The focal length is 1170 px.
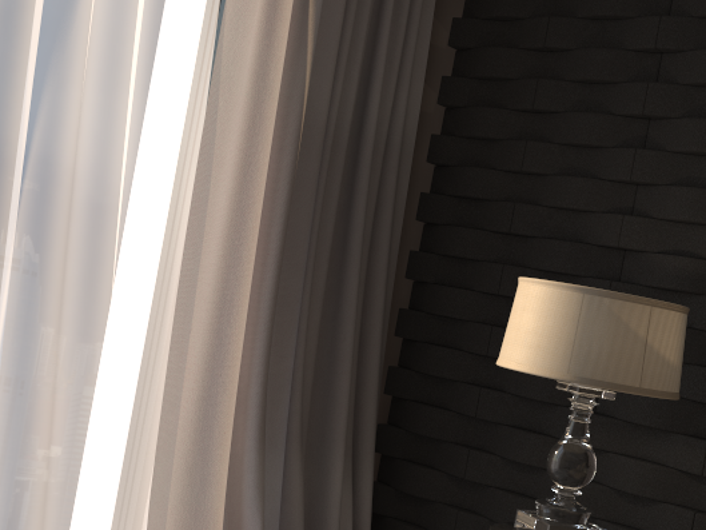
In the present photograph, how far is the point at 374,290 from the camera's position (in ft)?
12.9

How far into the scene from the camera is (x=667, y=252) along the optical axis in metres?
3.35

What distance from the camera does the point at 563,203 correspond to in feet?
11.7

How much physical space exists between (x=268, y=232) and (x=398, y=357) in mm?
840

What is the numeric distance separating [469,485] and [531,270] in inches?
28.4

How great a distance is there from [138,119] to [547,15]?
141 centimetres

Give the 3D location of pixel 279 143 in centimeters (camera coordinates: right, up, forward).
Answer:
(-21, 35, 346)

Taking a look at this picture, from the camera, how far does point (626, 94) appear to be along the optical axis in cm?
350

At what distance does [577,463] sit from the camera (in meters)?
2.84

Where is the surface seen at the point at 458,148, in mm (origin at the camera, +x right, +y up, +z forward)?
(355, 387, 3926)

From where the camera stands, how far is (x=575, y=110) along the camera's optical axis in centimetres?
364

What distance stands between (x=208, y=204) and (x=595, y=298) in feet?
3.82

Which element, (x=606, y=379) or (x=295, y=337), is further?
(x=295, y=337)

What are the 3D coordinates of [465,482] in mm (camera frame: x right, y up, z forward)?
(361, -701, 3738)

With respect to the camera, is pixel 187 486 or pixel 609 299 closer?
pixel 609 299

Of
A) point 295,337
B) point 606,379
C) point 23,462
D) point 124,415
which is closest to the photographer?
point 606,379

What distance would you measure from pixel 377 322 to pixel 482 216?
0.50 metres

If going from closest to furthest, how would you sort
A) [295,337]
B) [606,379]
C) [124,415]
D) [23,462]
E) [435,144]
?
[606,379]
[23,462]
[124,415]
[295,337]
[435,144]

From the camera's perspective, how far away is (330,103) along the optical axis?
3.67 meters

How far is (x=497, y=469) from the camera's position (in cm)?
364

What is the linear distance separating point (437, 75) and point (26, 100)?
5.72 ft

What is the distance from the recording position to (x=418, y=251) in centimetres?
396

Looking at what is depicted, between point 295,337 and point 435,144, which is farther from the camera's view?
point 435,144
